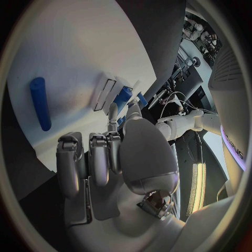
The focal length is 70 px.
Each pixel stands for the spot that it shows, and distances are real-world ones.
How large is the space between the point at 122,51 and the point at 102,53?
0.032m

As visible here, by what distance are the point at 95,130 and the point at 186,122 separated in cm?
49.0

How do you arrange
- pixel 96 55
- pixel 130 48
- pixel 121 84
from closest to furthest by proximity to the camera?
pixel 96 55 < pixel 130 48 < pixel 121 84

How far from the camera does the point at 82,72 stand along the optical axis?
6.4cm

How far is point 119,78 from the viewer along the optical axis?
0.114 meters

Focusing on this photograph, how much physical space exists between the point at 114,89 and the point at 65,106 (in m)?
0.078

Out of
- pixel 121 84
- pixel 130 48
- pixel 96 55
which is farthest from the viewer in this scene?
pixel 121 84

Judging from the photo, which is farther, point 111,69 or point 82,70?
point 111,69

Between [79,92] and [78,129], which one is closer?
[79,92]

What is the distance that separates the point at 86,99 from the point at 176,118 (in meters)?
0.441

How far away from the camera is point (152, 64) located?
0.160m

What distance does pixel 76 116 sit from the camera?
10.8cm

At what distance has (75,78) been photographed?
0.062 m

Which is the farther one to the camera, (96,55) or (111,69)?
(111,69)

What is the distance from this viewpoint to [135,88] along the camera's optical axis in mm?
190

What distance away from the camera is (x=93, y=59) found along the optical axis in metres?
0.062

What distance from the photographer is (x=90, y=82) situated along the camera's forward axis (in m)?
0.082

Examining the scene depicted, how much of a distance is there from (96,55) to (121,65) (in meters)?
0.048

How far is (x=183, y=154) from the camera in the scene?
203.9 cm

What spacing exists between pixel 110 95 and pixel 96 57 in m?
0.060

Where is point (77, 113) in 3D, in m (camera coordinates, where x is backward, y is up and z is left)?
(-0.104, 0.017, 0.079)

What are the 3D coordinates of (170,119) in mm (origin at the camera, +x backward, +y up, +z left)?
(-353, 25, -268)

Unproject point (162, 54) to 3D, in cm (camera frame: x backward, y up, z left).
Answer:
(-15.2, 17.0, -11.5)
